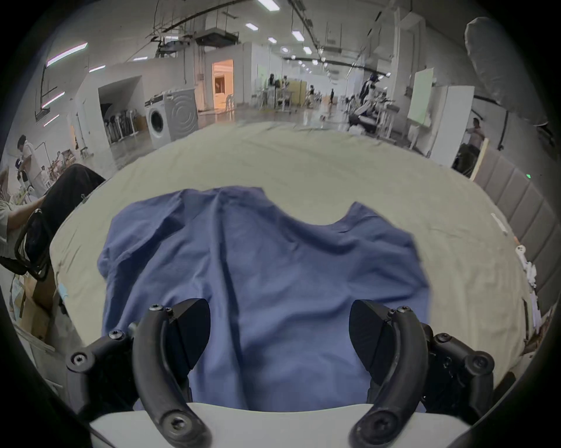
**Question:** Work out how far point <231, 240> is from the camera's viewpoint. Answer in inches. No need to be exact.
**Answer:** approximately 8in

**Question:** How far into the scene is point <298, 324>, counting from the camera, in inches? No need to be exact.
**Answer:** approximately 5in

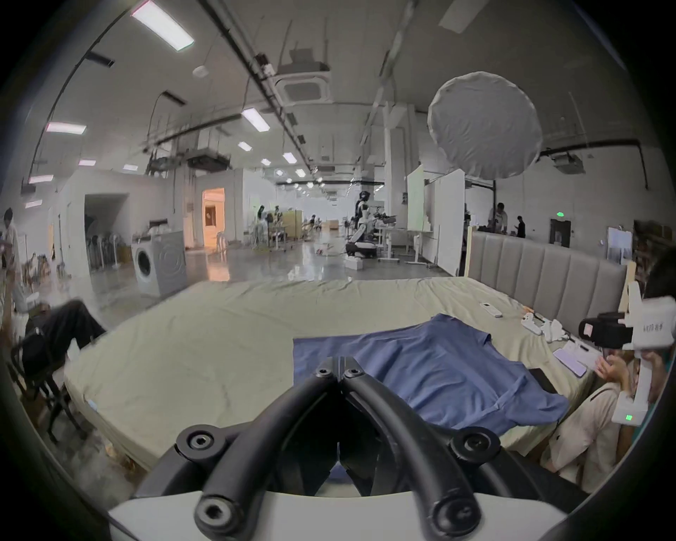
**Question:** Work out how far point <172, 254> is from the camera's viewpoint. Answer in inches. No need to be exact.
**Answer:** approximately 80in

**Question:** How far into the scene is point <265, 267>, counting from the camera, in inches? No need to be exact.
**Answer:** approximately 146in

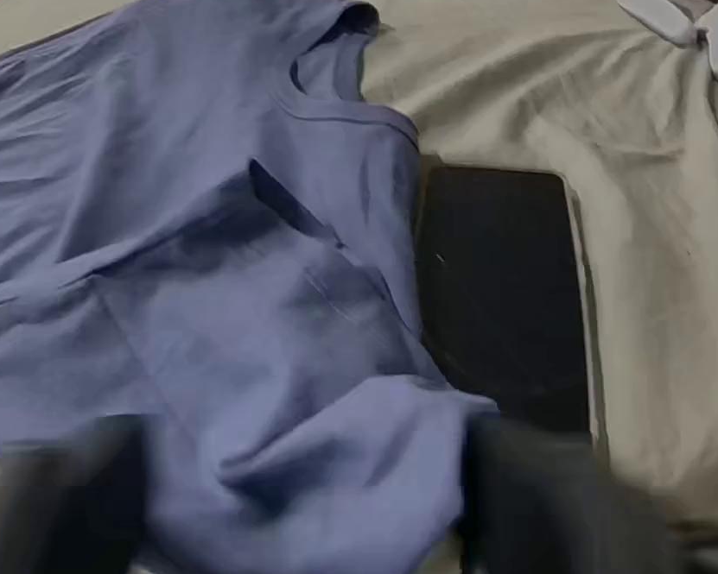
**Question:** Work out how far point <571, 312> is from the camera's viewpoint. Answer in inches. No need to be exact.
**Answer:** approximately 7in

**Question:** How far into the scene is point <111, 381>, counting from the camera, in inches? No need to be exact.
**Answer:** approximately 6in

